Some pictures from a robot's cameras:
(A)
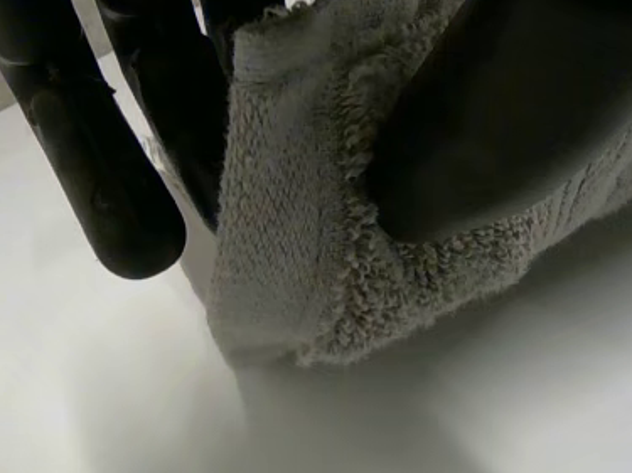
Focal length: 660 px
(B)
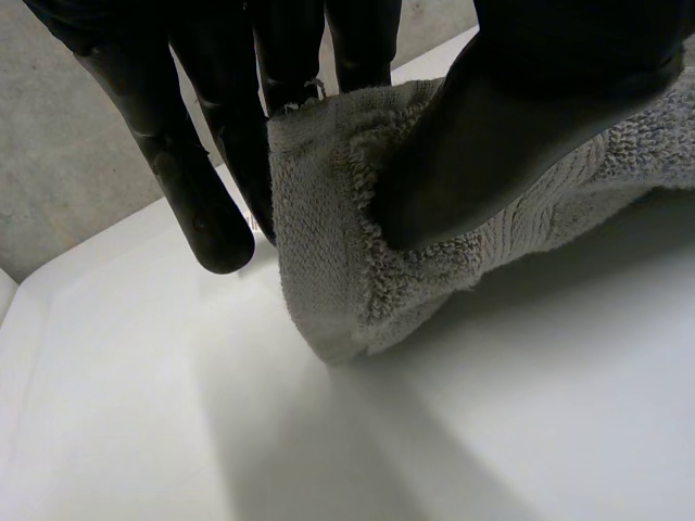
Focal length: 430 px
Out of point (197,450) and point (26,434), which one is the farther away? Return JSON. {"estimate": "point (26,434)"}
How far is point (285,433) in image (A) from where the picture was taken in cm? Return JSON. {"estimate_cm": 21}
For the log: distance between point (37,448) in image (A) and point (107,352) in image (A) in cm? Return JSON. {"estimate_cm": 5}
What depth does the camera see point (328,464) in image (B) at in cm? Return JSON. {"estimate_cm": 20}
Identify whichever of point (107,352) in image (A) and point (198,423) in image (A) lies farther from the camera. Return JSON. {"estimate": "point (107,352) in image (A)"}
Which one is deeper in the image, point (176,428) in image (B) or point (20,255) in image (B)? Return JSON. {"estimate": "point (20,255) in image (B)"}
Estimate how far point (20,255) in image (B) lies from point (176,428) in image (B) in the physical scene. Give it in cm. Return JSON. {"estimate_cm": 52}
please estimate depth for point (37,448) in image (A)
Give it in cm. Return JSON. {"estimate_cm": 24}
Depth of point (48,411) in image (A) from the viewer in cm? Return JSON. {"estimate_cm": 26}
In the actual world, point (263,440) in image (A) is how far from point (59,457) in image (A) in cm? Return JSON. {"estimate_cm": 8}
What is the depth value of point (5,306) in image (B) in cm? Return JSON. {"estimate_cm": 53}
